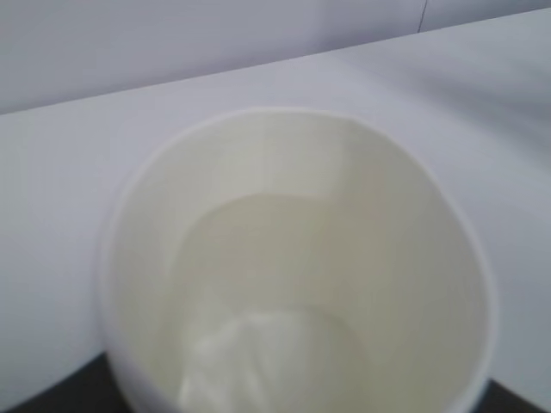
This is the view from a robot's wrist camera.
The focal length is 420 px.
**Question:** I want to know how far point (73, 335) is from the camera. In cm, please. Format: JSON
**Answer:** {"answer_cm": 15.3}

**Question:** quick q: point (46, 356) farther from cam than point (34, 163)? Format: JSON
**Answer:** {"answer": false}

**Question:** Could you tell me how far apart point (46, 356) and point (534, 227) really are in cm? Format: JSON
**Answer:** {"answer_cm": 22.3}

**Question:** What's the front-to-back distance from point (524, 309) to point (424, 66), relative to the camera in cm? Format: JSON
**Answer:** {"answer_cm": 19.0}

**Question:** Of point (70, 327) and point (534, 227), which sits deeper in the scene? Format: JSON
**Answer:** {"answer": "point (534, 227)"}

